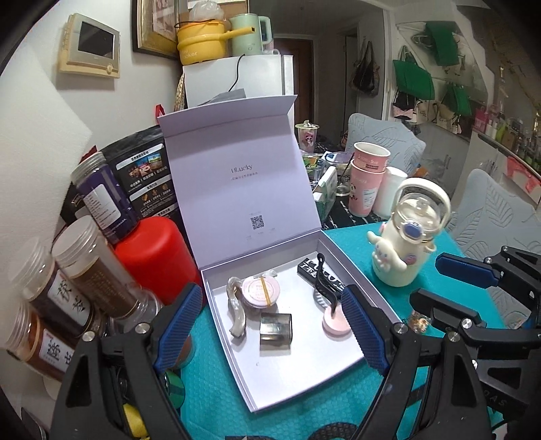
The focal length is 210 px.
| the pearly hair clip at pixel 237,311 depth from viewpoint (cm) | 27 |
| the surface at 238,362 depth from viewpoint (cm) | 24 |
| the grey square clip at pixel 276,330 depth from viewpoint (cm) | 25 |
| the teal mat at pixel 355,247 depth from viewpoint (cm) | 40 |
| the small charm at pixel 419,322 depth from viewpoint (cm) | 23 |
| the pink round compact at pixel 335,322 depth from viewpoint (cm) | 26 |
